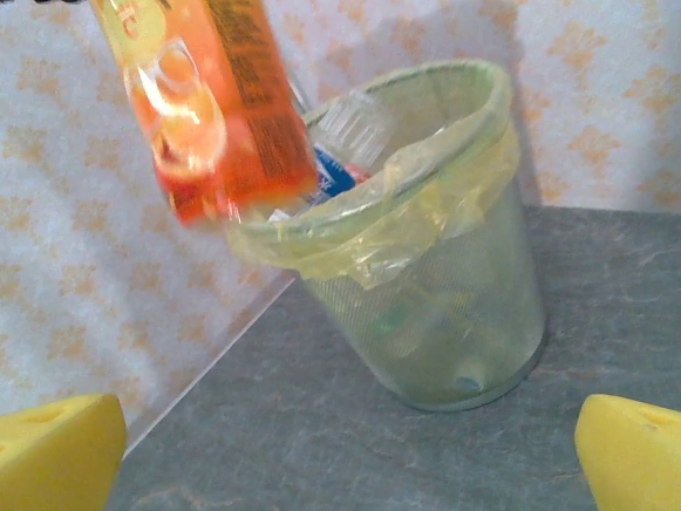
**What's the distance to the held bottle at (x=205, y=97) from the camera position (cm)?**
16.4 cm

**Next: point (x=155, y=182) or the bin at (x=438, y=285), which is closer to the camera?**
the bin at (x=438, y=285)

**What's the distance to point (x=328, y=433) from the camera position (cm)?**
53.1 cm

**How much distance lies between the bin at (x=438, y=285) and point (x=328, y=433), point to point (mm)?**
270 mm

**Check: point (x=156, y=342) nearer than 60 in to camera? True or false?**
true

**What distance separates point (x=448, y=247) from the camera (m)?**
0.334 m

